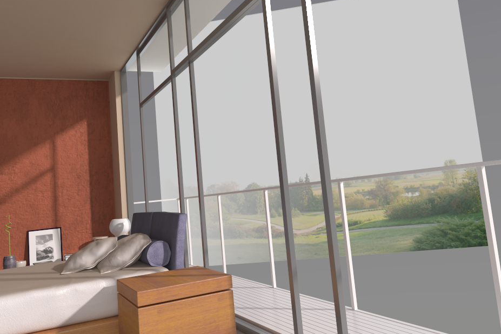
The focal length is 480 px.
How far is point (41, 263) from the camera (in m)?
6.833
